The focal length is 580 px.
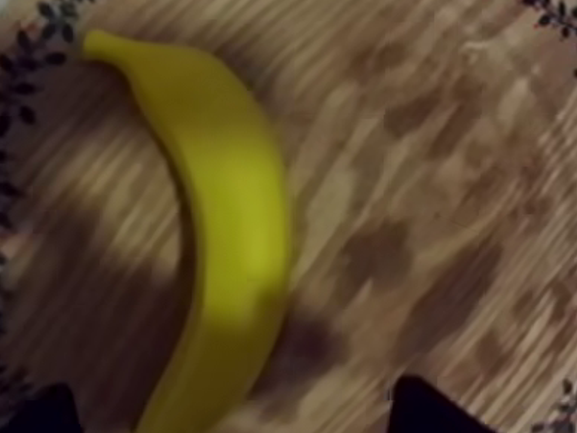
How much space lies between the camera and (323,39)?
0.752 feet

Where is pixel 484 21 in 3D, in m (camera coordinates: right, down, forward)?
(0.090, -0.086, 0.238)

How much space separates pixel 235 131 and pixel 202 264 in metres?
0.050

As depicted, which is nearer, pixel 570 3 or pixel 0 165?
pixel 0 165

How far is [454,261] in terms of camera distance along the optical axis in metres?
0.240

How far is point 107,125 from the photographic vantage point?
0.215 meters

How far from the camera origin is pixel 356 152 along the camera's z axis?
0.233 meters

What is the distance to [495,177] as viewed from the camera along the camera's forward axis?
241mm

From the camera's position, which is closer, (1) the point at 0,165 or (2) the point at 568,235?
(1) the point at 0,165

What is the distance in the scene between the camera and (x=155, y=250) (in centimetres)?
22.0

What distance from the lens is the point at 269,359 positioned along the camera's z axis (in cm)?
22.9

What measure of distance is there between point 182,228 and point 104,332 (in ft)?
0.172

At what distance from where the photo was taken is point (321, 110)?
0.230m

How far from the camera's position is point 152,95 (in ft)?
0.672

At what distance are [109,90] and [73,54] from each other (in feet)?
0.070

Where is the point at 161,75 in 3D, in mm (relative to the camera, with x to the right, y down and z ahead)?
(-46, -52, 205)

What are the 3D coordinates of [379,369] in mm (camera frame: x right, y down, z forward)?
(40, 65, 237)

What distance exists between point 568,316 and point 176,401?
18.1cm

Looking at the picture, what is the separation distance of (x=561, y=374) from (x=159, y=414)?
18.5 centimetres

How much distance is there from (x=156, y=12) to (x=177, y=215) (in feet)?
0.270
